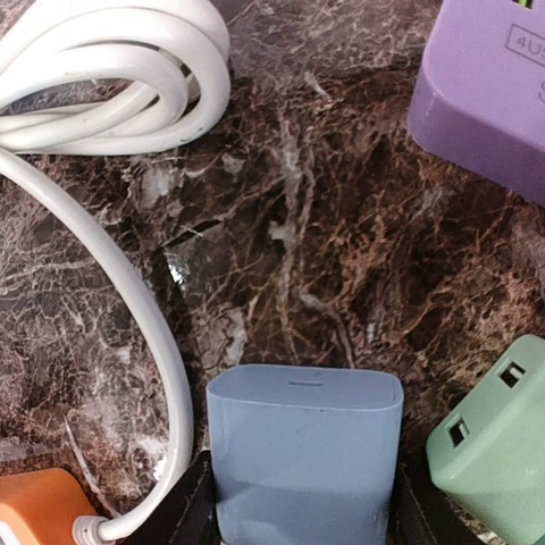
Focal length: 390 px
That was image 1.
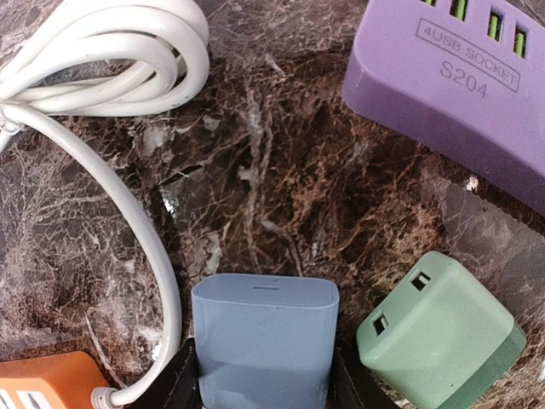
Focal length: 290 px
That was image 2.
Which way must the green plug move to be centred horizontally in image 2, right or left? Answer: Left
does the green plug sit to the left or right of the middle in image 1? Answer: Right
